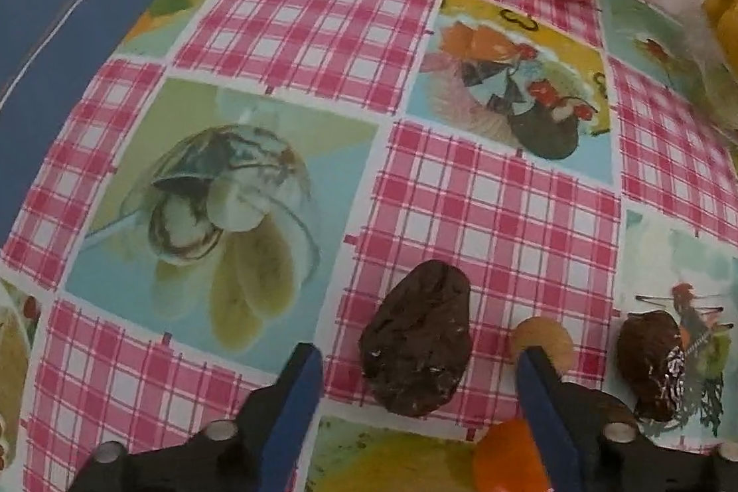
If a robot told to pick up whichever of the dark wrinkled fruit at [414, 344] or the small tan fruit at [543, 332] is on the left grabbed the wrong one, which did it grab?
The small tan fruit

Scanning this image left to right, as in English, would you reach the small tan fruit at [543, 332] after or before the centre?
After

